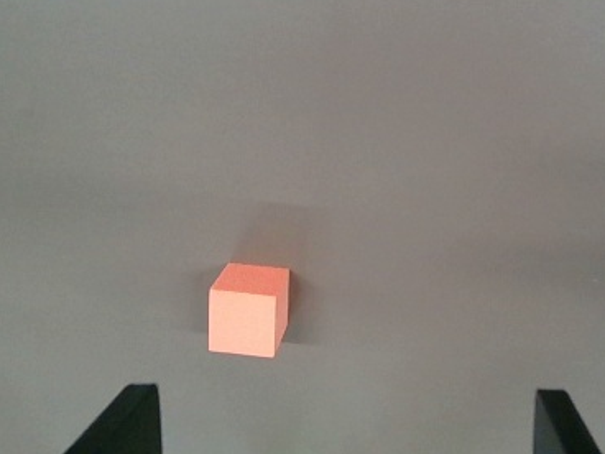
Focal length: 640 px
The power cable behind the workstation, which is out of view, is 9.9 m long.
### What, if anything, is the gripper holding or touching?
The gripper is not holding or touching anything.

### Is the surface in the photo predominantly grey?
Yes, it is

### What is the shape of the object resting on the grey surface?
A cube

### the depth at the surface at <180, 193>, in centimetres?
The camera is 62.2cm from the surface at <180, 193>.

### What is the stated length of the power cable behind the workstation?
The power cable is stated to be 9.9 m long.

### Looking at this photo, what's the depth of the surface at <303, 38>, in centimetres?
I'd say 54.7cm.

